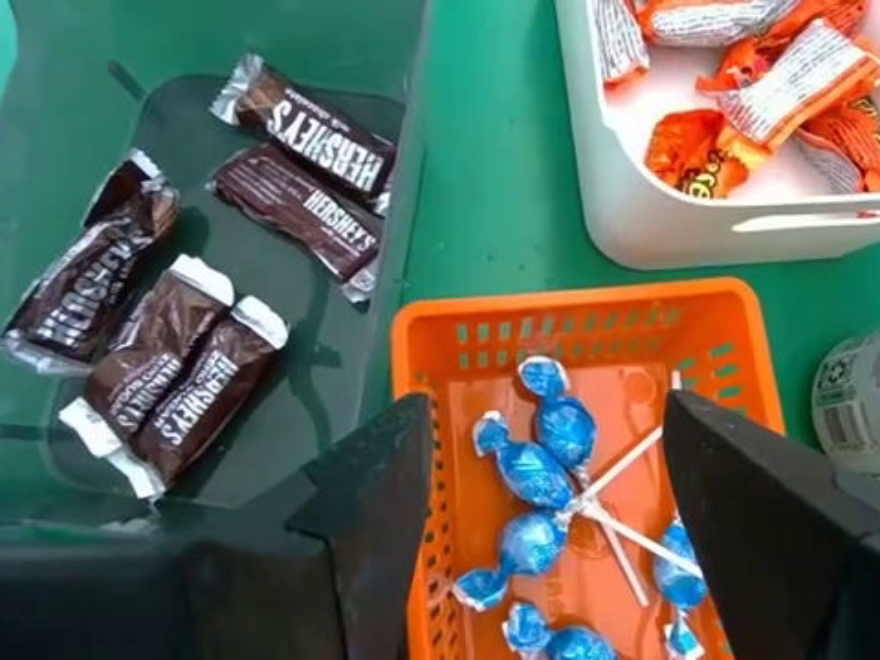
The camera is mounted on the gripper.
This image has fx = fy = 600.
the orange basket at (x=626, y=332) L-R distance from jaws (cm; use signs: + is right) ... 3.7
the orange basket at (x=626, y=332) z-depth (cm) ... 20.3
